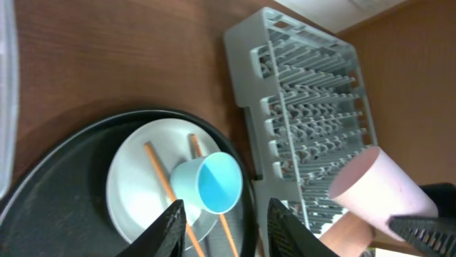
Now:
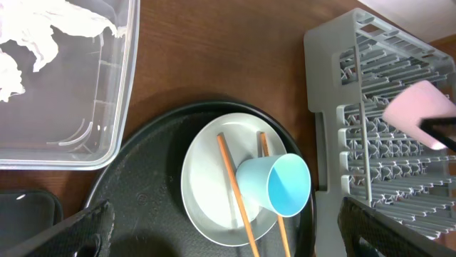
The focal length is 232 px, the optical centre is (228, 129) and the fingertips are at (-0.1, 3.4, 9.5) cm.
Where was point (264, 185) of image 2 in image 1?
[195, 188]
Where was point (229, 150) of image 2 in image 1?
[159, 158]
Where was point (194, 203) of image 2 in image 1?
[129, 221]
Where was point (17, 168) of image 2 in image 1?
out of view
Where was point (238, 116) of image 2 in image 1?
[164, 122]
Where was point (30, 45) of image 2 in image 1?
out of view
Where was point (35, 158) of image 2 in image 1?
out of view
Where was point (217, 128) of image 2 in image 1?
[143, 137]
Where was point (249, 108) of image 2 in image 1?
[174, 113]
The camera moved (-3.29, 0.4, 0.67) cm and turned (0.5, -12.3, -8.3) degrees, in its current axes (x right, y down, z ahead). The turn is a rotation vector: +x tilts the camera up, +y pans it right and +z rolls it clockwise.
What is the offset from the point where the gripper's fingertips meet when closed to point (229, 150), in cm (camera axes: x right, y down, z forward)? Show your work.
Same point in image 1: (159, 158)
Lens distortion: small
Without the rotation = (159, 158) rotated by (-0.5, 12.3, 8.3) degrees = (207, 152)
Parallax in x = 207 - 229 = -22 px
Pixels from centre = 207 - 228 = -21 px
Depth = (focal length * move right - pixels from centre * move ahead) / parallax = (232 * (-3.29) - (-21) * 0.67) / (-22) = (-763.28 - (-14.07)) / (-22) = -749.21 / (-22) = 34.1 cm
Right of the camera = (x - centre x) * depth / focal length = (229 - 228) * 34.1 / 232 = 0.1 cm
Down from the camera = (y - centre y) * depth / focal length = (150 - 129) * 34.1 / 232 = 3.1 cm
Offset = (right, down, depth) - fingertips = (0.1, 3.1, 34.1) - (-0.1, 3.4, 9.5) = (0.2, -0.3, 24.6) cm
Is that point where the fingertips would close? no
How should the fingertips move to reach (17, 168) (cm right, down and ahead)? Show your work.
Same point in image 1: out of view, so can't triangulate
Depth ~ 15.3 cm
Right of the camera ~ -14.1 cm
Down from the camera ~ 2.6 cm
Offset = (right, down, depth) - fingertips = (-14.1, 2.6, 15.3) - (-0.1, 3.4, 9.5) = (-14.0, -0.8, 5.8) cm
Is that point where the fingertips would close? no
